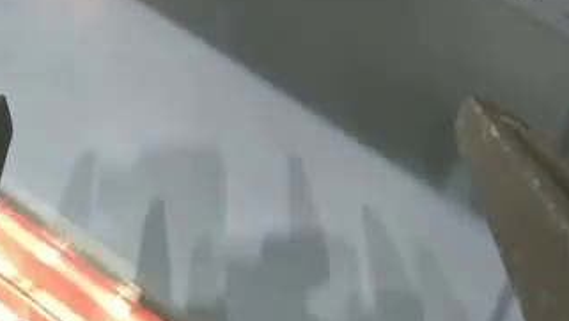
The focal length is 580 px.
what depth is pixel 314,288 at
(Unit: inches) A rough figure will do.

11

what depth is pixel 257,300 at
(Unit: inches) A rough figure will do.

11

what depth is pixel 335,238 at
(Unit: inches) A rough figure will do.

12

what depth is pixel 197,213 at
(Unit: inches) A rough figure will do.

11

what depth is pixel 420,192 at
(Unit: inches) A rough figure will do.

13

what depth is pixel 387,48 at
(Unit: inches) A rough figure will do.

14

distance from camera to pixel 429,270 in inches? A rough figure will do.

12

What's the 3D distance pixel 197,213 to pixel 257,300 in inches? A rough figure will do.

2

